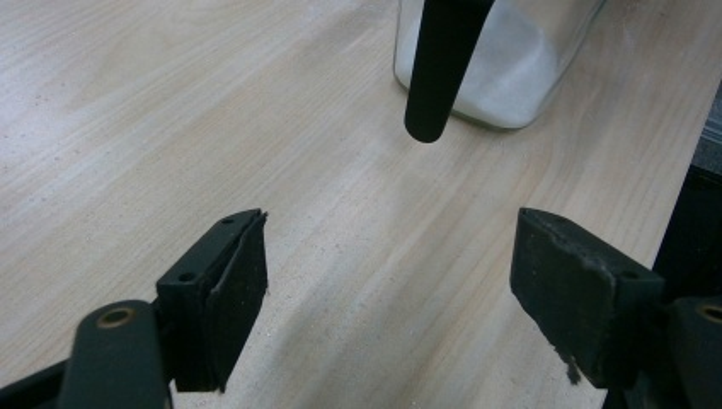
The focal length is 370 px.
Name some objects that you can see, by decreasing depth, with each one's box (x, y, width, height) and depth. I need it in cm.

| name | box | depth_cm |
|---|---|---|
| clear plastic container | [393, 0, 212, 130] | 19.5 |
| black utensil handle | [405, 0, 89, 143] | 10.7 |

